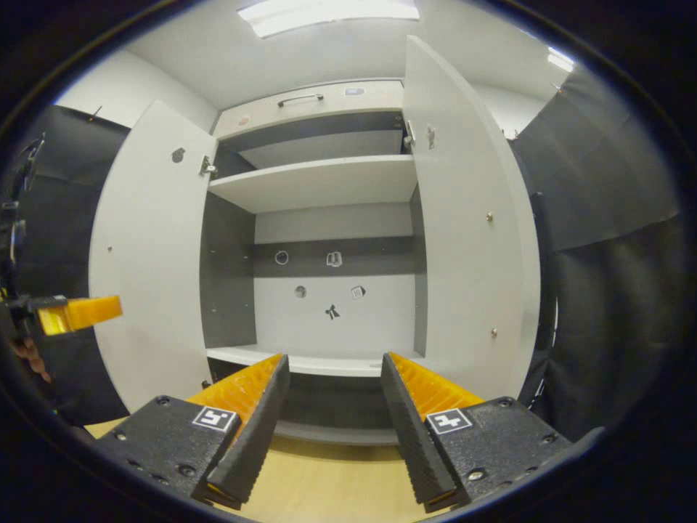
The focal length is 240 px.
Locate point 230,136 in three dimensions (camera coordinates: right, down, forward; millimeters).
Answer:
(-295, -367, 458)

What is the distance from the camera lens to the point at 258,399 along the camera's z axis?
0.087 metres

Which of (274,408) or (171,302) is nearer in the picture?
(274,408)

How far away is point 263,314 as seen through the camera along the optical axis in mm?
723

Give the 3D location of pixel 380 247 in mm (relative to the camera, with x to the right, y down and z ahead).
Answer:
(95, -47, 678)

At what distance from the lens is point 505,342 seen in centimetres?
13.1

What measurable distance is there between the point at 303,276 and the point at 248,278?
17.9 cm

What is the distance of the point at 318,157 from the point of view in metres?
0.642

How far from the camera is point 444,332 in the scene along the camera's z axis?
0.282 meters

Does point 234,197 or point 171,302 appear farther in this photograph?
point 234,197

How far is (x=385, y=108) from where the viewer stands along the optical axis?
411 mm

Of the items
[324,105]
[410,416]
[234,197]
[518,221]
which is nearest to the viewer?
[410,416]

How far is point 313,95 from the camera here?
428 millimetres

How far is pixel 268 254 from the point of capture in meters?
0.733

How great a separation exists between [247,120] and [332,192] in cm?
31.7

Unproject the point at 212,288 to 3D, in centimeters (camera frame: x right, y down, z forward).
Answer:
(-34.5, 7.7, 51.6)

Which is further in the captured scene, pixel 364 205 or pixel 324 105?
pixel 364 205

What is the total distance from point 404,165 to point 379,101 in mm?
204

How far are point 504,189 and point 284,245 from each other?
0.676 m

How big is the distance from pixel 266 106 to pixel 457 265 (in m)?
0.602

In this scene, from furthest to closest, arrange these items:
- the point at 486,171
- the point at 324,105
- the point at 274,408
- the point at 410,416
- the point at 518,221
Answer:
the point at 324,105, the point at 486,171, the point at 518,221, the point at 274,408, the point at 410,416

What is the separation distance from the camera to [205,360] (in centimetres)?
44.0

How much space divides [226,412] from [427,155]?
15.36 inches
